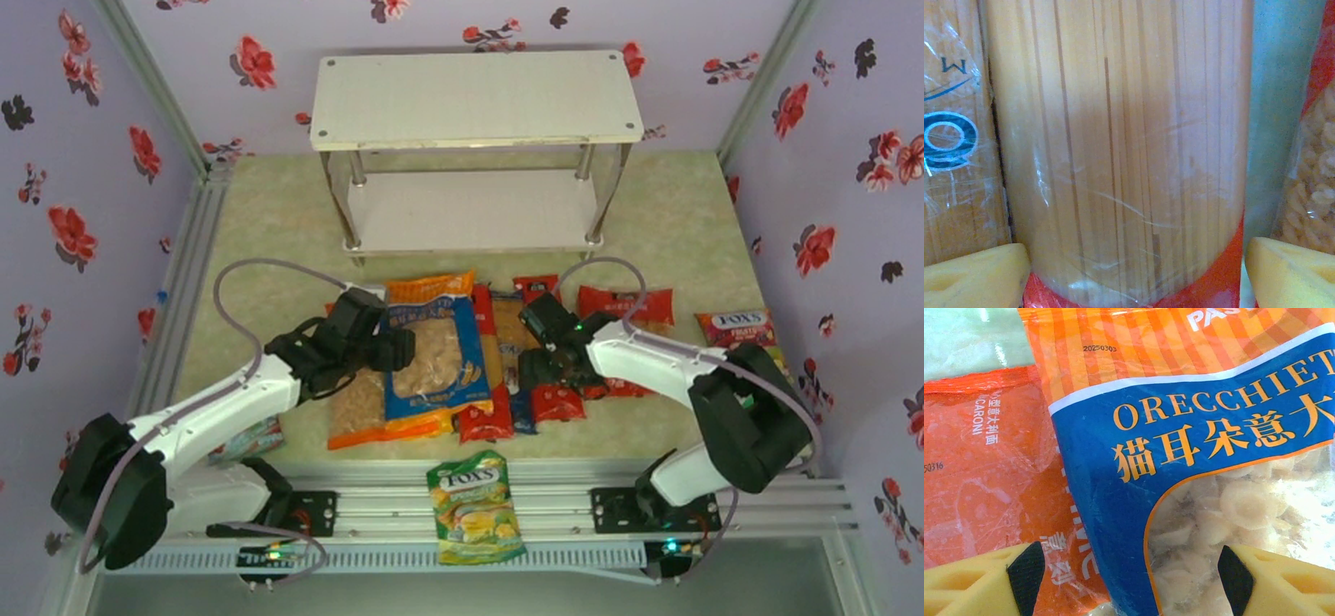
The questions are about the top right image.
Query: Approach-axis distance from fingertips to the red bag seen at column 1316, row 178, please. [cm]
Result: 0.9
Query: how far to strafe and how far to raise or lower to aim at the brown box seen at column 957, row 160
[cm] Use signs: + is left and down.
Result: [5.3, -4.0]
Query: Do you need to move left to be aligned with the red bag seen at column 1316, row 178?
Result: No
Query: up/down in my cam frame to face the red bag seen at column 1316, row 178
Result: up
